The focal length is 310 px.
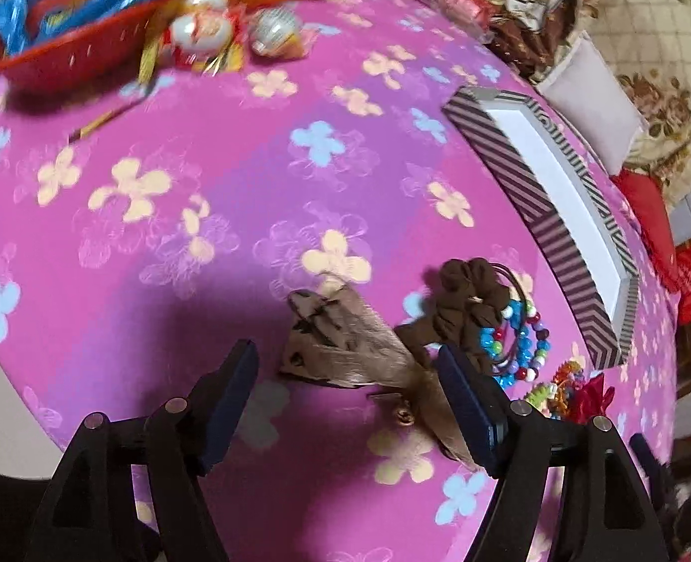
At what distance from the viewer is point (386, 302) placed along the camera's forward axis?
171 mm

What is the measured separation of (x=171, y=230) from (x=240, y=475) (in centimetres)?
12.4

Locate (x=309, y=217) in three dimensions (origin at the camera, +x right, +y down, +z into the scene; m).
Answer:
(-0.021, -0.036, 0.172)

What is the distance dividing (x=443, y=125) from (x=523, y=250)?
14.3 cm

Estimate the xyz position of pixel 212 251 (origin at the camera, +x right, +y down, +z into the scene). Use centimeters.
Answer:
(-6.7, -1.4, 14.4)

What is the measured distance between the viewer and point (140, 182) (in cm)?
13.9

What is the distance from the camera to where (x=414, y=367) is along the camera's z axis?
13.5 centimetres

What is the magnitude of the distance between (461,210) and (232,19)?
24.9cm

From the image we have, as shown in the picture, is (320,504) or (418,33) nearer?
(320,504)

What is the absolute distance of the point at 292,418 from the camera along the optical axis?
0.131m

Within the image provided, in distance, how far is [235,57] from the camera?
7.40 inches

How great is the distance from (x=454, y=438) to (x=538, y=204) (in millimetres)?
220

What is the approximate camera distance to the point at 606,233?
0.340 metres

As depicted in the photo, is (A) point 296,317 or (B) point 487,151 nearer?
(A) point 296,317

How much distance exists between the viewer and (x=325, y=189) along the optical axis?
0.598ft

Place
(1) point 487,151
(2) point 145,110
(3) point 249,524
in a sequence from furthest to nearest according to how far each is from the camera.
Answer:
(1) point 487,151
(2) point 145,110
(3) point 249,524

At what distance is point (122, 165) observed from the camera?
13.7cm

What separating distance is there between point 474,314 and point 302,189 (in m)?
0.122

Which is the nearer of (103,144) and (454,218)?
(103,144)

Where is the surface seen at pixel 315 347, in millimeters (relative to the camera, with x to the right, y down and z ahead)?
(-13, 29, 134)

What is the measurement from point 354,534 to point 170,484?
12.0 cm

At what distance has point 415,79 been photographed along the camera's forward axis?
0.906 ft

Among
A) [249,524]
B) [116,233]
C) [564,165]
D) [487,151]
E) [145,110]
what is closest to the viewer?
[249,524]
